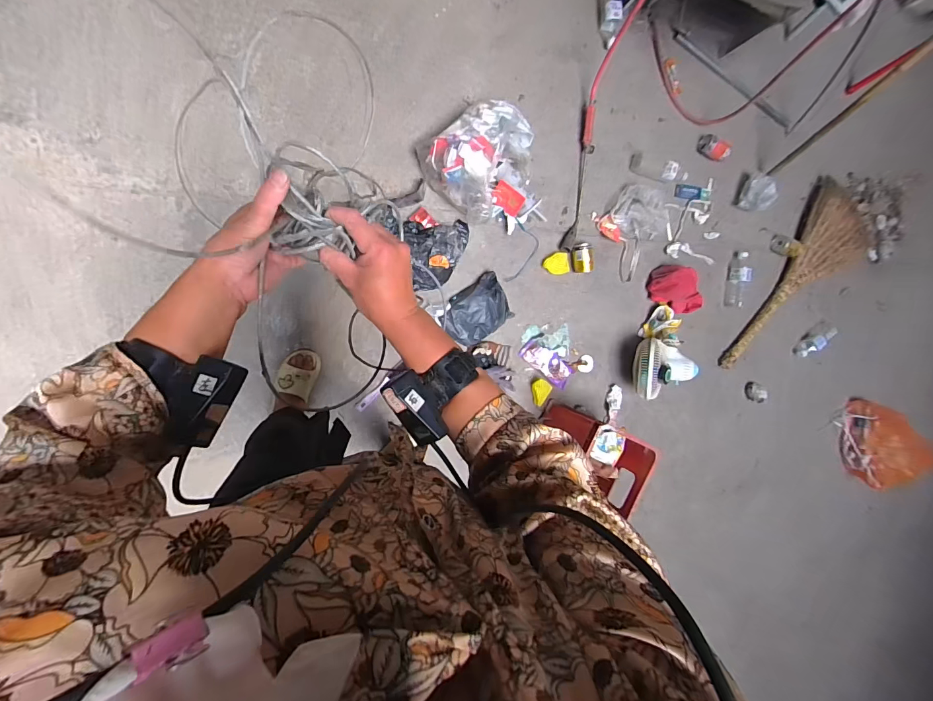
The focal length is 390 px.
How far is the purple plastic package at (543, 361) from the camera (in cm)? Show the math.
Edges: (523, 345), (567, 380)
Real size ≈ 19.5 cm
Size in pixels = sqrt((567 - 523)^2 + (380 - 345)^2) = 56 px
Distance = focal length * real size / size in pixels = 390 * 19.5 / 56 = 135.8 cm
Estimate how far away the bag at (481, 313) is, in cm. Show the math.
Edges: (447, 333), (504, 291)
Real size ≈ 22.4 cm
Size in pixels = sqrt((504 - 447)^2 + (333 - 291)^2) = 71 px
Distance = focal length * real size / size in pixels = 390 * 22.4 / 71 = 123.0 cm
